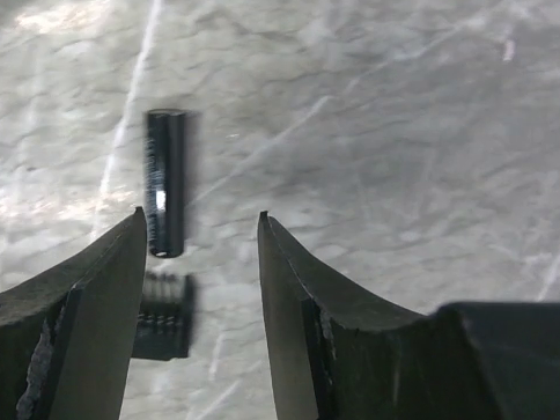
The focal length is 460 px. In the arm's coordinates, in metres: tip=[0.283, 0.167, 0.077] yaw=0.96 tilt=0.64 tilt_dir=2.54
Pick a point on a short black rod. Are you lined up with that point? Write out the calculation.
Short black rod: pixel (164, 178)
Where the gripper would land if lowered vertically: (206, 176)
Gap right in the image ~ -0.018 m
Gap up in the image ~ 0.002 m
Image right, in the arm's axes = (cos(yaw), sin(yaw)) = (cos(0.96), sin(0.96)) = (0.574, 0.819)
Image up, in the arm's axes = (-sin(yaw), cos(yaw)) = (-0.819, 0.574)
Move = gap right * image right + gap up * image up = -0.018 * (0.574, 0.819) + 0.002 * (-0.819, 0.574) = (-0.012, -0.014) m
New position = tip + move = (0.283, 0.167) + (-0.012, -0.014) = (0.271, 0.153) m
Distance to move = sqrt((-0.012)**2 + (-0.014)**2) = 0.018 m
Lined up (within 0.02 m)? 0.018 < 0.02, so yes
